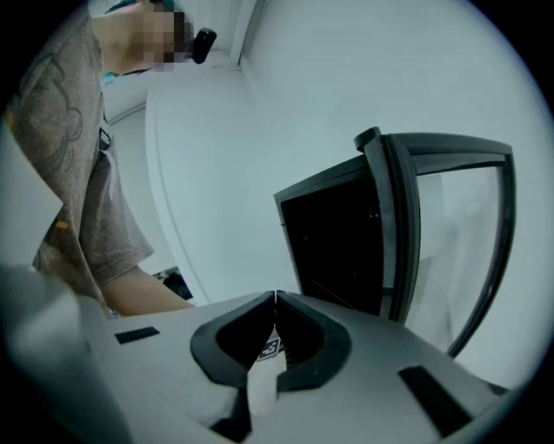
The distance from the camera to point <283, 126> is 83.5 centimeters.
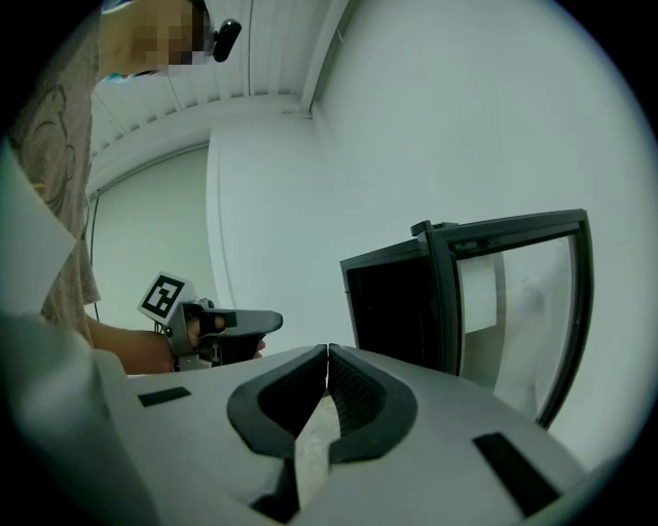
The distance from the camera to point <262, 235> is 103.2 centimeters.
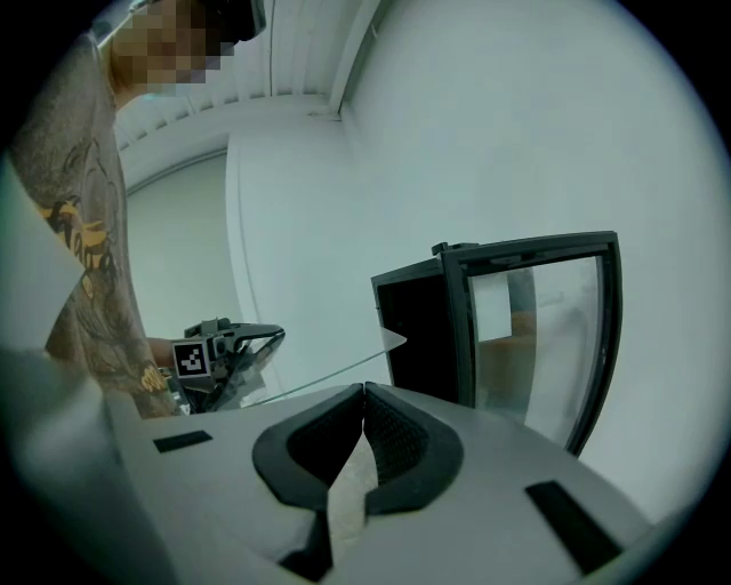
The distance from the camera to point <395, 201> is 93.7 centimeters.
